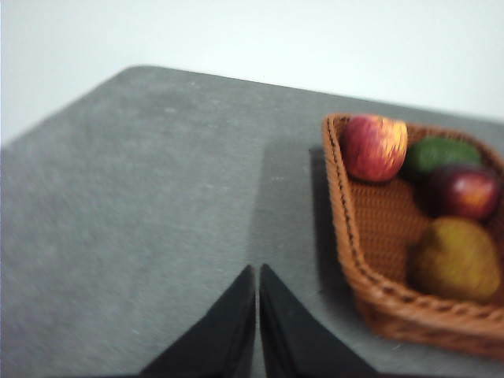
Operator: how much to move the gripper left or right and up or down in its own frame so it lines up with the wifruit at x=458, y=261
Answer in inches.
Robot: 5.4 in to the right, 2.5 in down
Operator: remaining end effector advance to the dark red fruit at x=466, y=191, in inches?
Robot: 7.9 in
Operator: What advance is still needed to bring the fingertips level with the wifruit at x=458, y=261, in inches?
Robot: 4.4 in
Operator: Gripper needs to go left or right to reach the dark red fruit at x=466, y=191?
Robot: right
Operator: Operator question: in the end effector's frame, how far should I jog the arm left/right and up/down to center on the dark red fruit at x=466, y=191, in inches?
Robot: 7.4 in to the right, 1.8 in down
